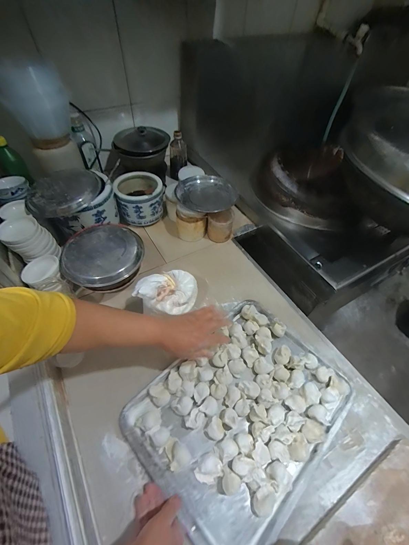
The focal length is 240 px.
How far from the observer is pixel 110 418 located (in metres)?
0.50

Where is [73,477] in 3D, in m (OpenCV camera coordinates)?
(-0.221, 0.346, 0.413)

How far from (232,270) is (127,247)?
31.9cm

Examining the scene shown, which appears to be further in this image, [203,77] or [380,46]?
[380,46]

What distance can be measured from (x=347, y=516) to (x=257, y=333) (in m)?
0.34

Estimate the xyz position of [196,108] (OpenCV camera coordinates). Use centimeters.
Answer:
(-3.8, -73.9, 110.3)

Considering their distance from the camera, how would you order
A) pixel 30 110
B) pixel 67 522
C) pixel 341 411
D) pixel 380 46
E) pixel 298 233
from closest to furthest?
pixel 67 522 → pixel 341 411 → pixel 30 110 → pixel 298 233 → pixel 380 46

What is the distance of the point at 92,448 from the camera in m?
0.47

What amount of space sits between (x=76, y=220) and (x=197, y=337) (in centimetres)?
48.0

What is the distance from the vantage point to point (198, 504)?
0.43 meters

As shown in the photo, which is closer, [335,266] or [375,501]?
[375,501]

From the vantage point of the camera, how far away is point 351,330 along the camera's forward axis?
1490 mm

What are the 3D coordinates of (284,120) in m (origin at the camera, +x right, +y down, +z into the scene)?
(0.435, -0.827, 1.329)

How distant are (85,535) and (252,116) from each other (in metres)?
1.56

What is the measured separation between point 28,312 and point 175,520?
0.39 metres

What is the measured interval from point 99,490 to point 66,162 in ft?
2.64

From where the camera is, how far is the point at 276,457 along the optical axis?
45.8 centimetres

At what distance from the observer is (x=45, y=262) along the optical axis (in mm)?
619

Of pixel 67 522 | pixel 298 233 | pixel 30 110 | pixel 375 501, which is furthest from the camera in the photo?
pixel 298 233

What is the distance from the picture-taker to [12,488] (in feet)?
0.87

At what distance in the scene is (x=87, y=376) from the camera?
0.54 m

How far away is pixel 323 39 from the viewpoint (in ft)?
3.54

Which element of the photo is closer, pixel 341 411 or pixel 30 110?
pixel 341 411
